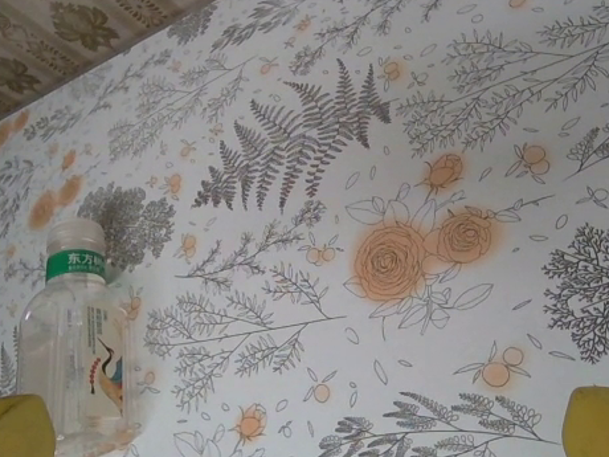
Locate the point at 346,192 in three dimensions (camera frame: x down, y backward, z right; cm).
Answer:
(-2.1, -30.7, 2.5)

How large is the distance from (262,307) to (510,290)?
0.142 meters

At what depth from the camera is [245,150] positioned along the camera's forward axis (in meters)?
0.366

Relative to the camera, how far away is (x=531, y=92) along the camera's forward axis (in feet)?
0.869

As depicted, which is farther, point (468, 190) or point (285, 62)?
point (285, 62)

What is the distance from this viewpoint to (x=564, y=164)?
244mm

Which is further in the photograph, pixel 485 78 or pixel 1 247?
pixel 1 247

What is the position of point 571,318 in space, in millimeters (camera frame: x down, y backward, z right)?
(39, -221, 114)

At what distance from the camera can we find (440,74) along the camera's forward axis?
0.298 meters

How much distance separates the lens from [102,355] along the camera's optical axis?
0.326 meters

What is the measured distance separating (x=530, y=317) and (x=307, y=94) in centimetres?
20.3

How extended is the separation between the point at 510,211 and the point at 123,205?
30.1 cm

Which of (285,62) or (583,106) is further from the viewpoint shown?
(285,62)

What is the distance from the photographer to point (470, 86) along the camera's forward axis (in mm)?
285

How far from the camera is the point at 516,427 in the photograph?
219 mm

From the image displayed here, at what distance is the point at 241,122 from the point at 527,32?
0.646 ft

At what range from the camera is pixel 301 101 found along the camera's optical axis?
1.156 feet
